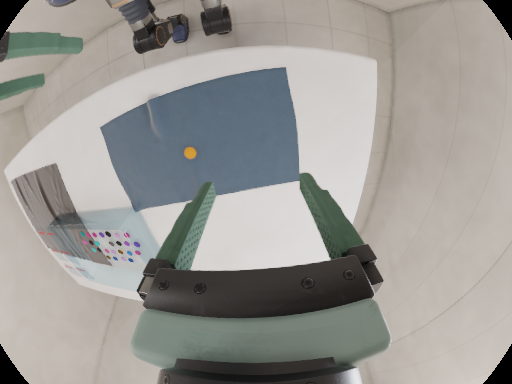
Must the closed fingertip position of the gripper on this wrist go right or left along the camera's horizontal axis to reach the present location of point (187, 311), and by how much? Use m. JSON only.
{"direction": "left", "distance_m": 0.023}

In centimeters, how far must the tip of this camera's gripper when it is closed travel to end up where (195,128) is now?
26.8

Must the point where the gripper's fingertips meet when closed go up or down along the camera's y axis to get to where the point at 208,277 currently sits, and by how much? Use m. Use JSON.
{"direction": "down", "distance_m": 0.038}

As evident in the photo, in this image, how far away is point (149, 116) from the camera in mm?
332

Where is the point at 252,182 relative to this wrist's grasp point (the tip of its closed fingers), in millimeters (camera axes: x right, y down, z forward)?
(-9, -17, 274)

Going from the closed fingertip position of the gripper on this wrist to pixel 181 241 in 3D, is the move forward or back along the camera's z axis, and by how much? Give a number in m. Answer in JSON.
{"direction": "back", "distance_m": 0.075}

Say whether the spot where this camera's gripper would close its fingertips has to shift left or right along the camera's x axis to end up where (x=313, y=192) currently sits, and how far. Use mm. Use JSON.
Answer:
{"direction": "right", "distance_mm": 42}

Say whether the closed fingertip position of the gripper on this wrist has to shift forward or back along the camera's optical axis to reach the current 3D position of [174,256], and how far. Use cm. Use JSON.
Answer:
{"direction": "back", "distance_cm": 8.5}

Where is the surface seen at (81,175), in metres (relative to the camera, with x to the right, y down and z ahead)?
(-0.565, -0.053, 0.383)

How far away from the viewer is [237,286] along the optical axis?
0.179ft

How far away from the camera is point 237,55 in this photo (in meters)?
0.285

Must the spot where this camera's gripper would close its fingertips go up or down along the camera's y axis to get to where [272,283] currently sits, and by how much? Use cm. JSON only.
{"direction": "down", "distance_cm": 3.7}

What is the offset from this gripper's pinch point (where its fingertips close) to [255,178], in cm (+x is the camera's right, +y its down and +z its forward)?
(-0.2, -2.6, 26.9)

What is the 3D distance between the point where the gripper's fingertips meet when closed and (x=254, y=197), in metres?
0.300

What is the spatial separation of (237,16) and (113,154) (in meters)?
1.015

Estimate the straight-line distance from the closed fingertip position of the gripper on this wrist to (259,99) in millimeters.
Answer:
252

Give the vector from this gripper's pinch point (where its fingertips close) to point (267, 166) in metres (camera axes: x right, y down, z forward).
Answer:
(0.027, -0.054, 0.254)

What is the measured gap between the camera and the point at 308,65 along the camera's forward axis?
301 mm

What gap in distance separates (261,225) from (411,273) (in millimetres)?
1329

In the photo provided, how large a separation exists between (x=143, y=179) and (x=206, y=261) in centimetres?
36.4
